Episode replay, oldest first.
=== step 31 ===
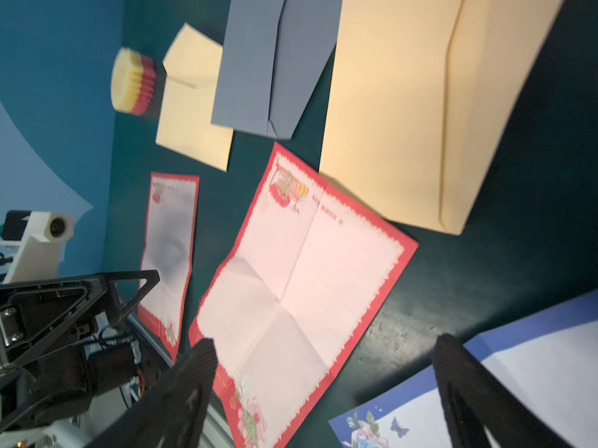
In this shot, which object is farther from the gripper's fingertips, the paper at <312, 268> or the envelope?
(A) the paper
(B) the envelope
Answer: B
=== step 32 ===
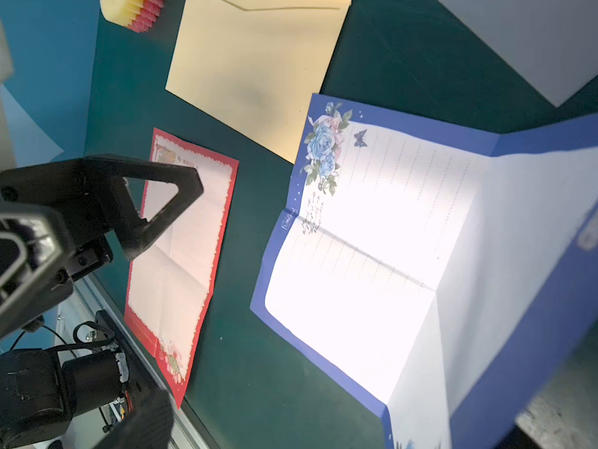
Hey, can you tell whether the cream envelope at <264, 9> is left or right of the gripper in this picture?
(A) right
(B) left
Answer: B
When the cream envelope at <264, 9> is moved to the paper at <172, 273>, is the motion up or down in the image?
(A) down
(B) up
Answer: A
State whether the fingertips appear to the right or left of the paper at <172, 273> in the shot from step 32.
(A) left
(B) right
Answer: B
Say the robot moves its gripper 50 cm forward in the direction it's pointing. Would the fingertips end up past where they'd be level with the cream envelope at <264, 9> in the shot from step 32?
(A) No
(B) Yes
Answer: B
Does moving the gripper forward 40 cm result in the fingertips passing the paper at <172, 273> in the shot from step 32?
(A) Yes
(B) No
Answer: A
